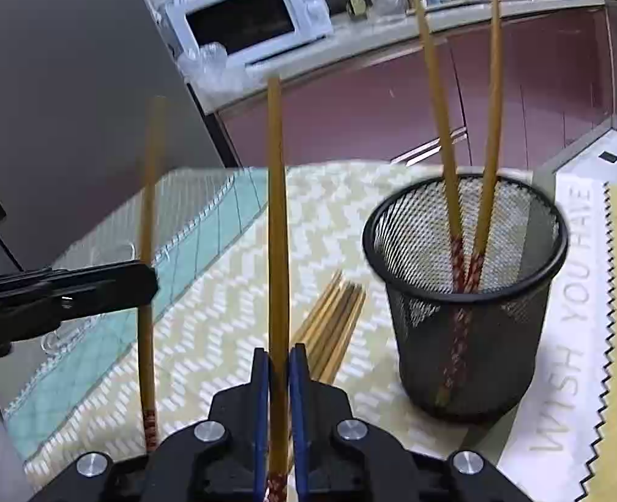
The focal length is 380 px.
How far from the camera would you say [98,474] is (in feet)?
0.19

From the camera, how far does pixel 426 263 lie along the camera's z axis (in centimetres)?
18.9

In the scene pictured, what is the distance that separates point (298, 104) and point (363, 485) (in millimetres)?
889

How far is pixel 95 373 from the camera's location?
0.29 m

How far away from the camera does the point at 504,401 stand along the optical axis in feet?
0.54

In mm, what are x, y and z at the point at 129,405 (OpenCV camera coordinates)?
(-138, 120, 251)

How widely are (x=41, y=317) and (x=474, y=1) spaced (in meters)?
1.90

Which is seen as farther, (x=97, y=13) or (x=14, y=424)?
(x=97, y=13)

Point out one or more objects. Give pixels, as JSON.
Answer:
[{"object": "mesh cup", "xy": [466, 309]}]

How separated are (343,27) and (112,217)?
1.05 metres

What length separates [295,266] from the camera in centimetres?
32.8

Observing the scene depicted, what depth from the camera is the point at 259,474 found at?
0.07 m

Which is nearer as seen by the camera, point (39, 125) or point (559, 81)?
point (39, 125)

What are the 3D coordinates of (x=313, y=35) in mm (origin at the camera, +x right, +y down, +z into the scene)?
(28, -634, 983)

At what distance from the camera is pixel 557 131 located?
53.32 inches

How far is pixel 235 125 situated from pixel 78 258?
1.608 feet

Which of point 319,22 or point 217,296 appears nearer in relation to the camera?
point 217,296

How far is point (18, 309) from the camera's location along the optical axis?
0.328 ft
